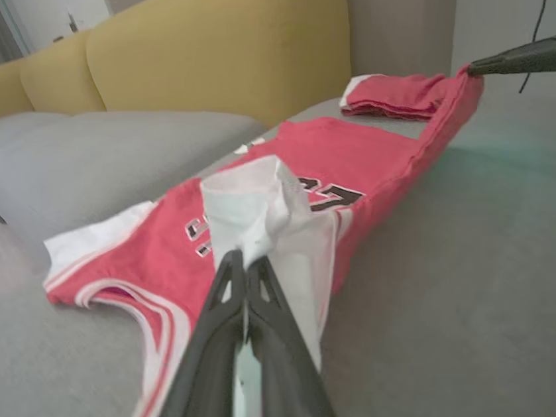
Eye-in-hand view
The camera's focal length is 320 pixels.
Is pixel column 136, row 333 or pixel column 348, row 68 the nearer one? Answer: pixel column 136, row 333
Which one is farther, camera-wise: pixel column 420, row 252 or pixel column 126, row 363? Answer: pixel column 420, row 252
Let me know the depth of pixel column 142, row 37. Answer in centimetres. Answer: 105.3
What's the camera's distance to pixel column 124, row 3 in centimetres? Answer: 152.5
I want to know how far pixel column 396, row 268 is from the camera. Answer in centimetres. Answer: 24.9
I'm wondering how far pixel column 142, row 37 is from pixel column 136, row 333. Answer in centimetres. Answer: 110.9
